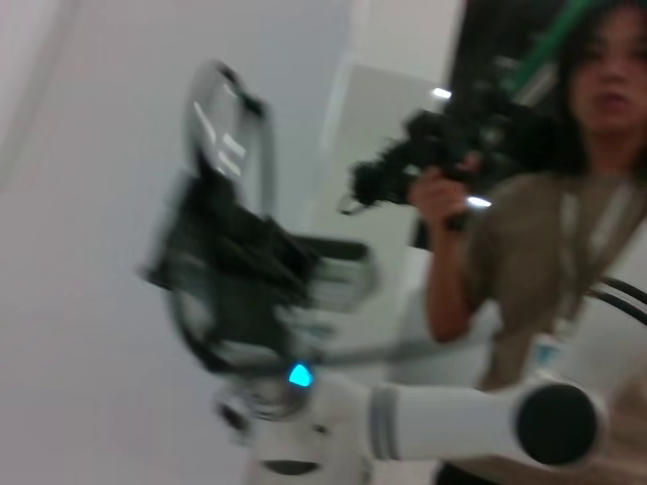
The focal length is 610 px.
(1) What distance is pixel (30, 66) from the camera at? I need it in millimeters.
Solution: Estimated at 813 mm.
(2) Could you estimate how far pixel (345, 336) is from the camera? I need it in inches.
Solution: 75.8 in.
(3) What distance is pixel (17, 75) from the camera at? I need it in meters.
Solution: Close to 0.789 m.
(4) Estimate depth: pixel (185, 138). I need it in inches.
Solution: Somewhere near 32.0 in.
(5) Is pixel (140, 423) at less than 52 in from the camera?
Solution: yep
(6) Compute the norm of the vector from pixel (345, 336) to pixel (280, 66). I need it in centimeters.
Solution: My estimate is 120.7 cm.
